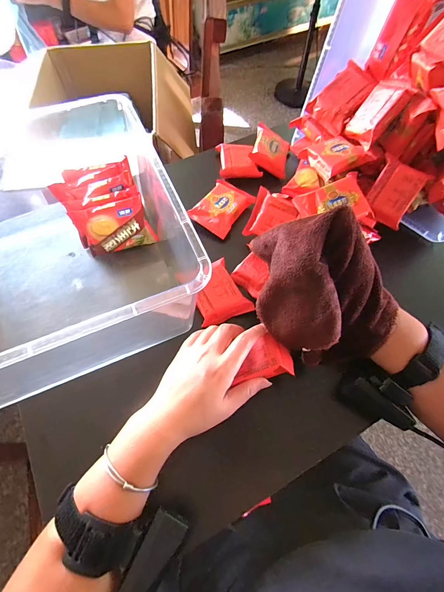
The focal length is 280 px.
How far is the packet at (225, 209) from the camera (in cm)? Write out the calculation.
Edge pixels: (236, 188), (203, 228)
True size ~ 8.1 cm
Apparent size = sqrt((236 - 203)**2 + (228 - 188)**2) = 52 px
Depth = focal length * true size / apparent size = 280 * 8.1 / 52 = 43.6 cm
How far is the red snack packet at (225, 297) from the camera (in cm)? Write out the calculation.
Edge pixels: (214, 261), (236, 316)
True size ~ 7.8 cm
Apparent size = sqrt((236 - 214)**2 + (316 - 261)**2) = 59 px
Depth = focal length * true size / apparent size = 280 * 7.8 / 59 = 37.0 cm
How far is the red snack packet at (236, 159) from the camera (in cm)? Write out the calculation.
Edge pixels: (219, 172), (262, 172)
True size ~ 7.6 cm
Apparent size = 262 - 219 = 43 px
Depth = focal length * true size / apparent size = 280 * 7.6 / 43 = 49.5 cm
